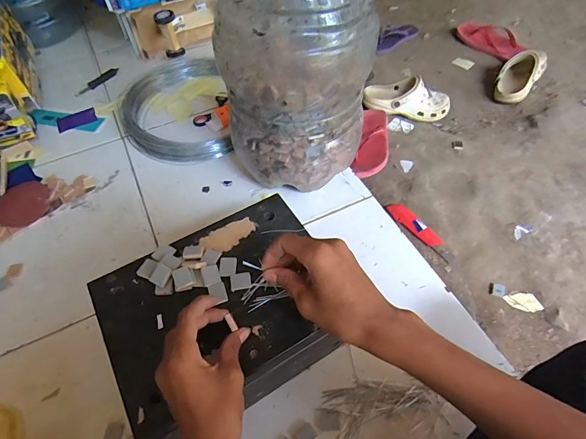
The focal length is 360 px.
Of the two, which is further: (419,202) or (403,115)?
(403,115)

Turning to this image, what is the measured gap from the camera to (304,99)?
19.87 inches

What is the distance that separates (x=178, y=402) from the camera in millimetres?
323

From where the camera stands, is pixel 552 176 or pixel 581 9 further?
pixel 581 9

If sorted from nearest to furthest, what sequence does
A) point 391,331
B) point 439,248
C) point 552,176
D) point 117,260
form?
point 391,331
point 117,260
point 439,248
point 552,176

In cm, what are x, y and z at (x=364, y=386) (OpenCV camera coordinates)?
(9.7, 22.8, 49.4)

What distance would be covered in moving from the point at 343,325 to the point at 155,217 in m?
0.47

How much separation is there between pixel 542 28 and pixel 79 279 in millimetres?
1578

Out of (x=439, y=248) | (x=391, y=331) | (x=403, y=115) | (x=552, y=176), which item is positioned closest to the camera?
(x=391, y=331)

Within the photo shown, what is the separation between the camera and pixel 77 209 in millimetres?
676

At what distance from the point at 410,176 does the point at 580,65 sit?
780 millimetres

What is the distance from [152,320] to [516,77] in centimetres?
120.0

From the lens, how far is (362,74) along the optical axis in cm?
52.2

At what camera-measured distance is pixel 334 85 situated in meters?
0.50

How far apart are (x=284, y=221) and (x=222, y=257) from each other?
0.10m

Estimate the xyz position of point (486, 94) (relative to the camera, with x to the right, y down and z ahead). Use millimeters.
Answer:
(584, -378, 1107)

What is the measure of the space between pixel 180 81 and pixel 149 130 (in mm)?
142

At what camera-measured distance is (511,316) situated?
2.146ft

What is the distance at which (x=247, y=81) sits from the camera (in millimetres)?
502

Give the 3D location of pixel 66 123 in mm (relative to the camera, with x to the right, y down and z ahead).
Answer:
(-518, -219, 830)

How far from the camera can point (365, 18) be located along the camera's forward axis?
0.48 m

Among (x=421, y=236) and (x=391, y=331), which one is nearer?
(x=391, y=331)

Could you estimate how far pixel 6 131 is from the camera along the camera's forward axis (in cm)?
73.4
